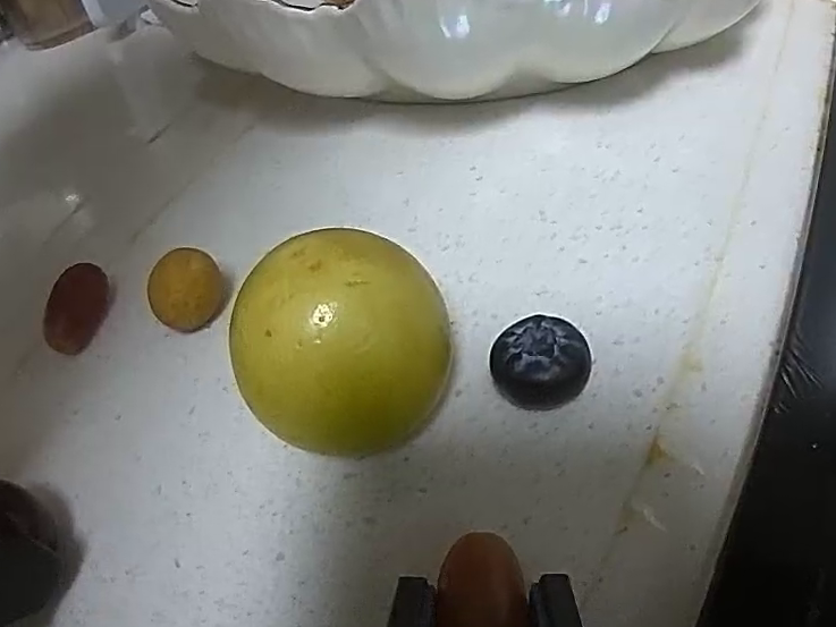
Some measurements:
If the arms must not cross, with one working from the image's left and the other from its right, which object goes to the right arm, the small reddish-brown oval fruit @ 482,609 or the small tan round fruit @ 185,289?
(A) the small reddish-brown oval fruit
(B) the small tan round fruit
A
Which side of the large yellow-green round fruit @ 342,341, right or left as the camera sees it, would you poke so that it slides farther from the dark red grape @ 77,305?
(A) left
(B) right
A
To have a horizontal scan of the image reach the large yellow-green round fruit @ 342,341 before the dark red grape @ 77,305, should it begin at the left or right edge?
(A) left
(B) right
B
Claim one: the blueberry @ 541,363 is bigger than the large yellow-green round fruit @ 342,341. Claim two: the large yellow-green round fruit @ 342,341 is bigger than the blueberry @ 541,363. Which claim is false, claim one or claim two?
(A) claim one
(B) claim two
A
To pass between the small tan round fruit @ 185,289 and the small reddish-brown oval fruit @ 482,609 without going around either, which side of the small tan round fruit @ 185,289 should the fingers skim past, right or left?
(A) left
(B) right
B
